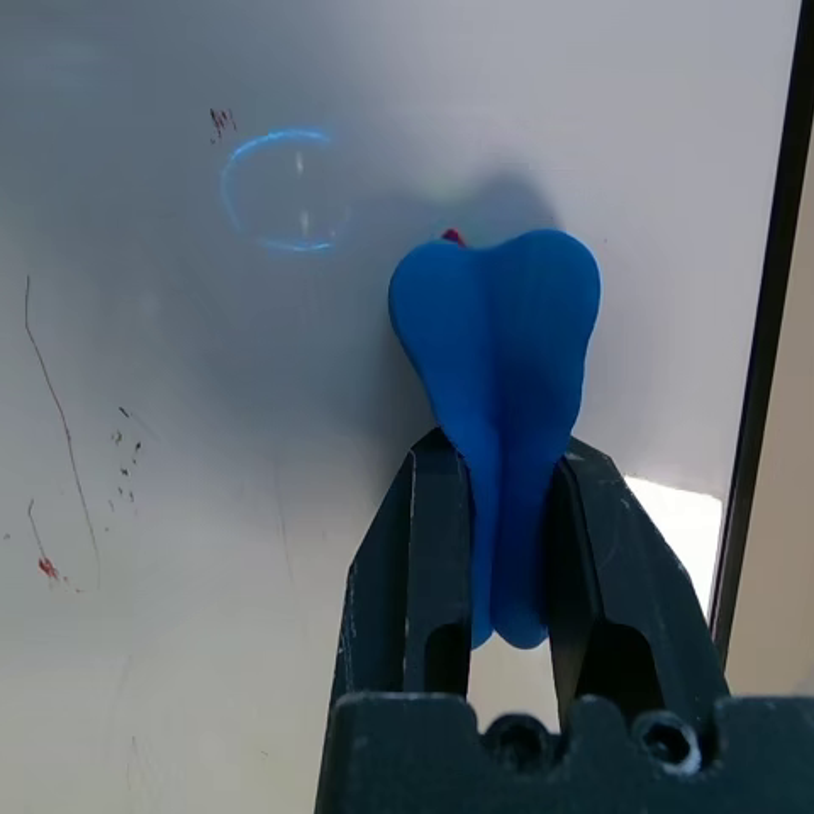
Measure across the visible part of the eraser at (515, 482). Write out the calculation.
Real size ≈ 6.8 cm
Edges: (490, 247), (533, 646)
Size in the image = √((533 − 490)² + (646 − 247)²) = 401 px
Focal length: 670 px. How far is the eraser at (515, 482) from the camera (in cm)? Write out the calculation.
Depth = focal length × real size ÷ size in the image = 670 × 6.8 ÷ 401 = 11.4 cm
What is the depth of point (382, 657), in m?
0.08
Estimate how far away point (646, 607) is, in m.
0.08
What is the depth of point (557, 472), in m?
0.11
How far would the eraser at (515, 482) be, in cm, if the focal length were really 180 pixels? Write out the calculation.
Depth = focal length × real size ÷ size in the image = 180 × 6.8 ÷ 401 = 3.1 cm
